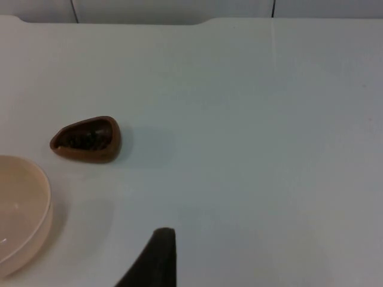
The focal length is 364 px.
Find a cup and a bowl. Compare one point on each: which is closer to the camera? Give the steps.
Cup: pixel (87, 139), depth ≈ 50.5 cm
Bowl: pixel (18, 209), depth ≈ 45.3 cm
Compare the depths: 45.3 < 50.5
Closer: bowl
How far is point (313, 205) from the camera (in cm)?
44.1
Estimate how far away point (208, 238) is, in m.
0.42
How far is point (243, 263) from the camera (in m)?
0.40
